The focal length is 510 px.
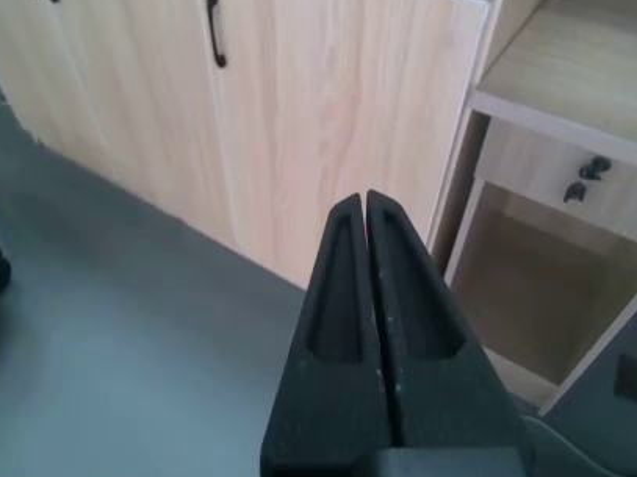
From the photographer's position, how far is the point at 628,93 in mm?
634

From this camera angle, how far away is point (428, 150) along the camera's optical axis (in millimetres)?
717

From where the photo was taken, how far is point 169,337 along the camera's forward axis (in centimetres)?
108.5

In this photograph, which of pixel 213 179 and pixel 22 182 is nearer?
pixel 213 179

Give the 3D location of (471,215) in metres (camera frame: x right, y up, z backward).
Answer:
(0.230, 0.034, -0.785)

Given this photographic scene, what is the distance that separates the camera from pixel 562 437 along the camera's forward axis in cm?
101.5

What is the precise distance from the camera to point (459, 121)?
2.174ft

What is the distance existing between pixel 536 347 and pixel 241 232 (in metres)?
0.63

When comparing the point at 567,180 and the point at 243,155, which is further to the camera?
the point at 243,155

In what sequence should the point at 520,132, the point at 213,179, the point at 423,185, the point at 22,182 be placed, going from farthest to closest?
1. the point at 22,182
2. the point at 213,179
3. the point at 423,185
4. the point at 520,132

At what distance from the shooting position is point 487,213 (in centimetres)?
84.6

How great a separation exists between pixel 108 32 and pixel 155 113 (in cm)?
16.0

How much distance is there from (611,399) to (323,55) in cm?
88.8

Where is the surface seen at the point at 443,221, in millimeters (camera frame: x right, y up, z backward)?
(195, 25, -814)

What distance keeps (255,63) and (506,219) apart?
0.71 metres

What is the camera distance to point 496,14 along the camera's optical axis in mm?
571

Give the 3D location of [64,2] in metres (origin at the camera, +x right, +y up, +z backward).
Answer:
(-0.453, 0.423, -0.926)

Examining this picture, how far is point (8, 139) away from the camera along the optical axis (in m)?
1.45

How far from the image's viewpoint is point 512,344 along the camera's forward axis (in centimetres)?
102.3

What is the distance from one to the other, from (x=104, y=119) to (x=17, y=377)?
549 millimetres

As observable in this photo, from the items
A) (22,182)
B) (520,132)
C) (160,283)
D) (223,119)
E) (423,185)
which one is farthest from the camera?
(22,182)

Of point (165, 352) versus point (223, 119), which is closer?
point (223, 119)

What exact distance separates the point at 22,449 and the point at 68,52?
2.468ft
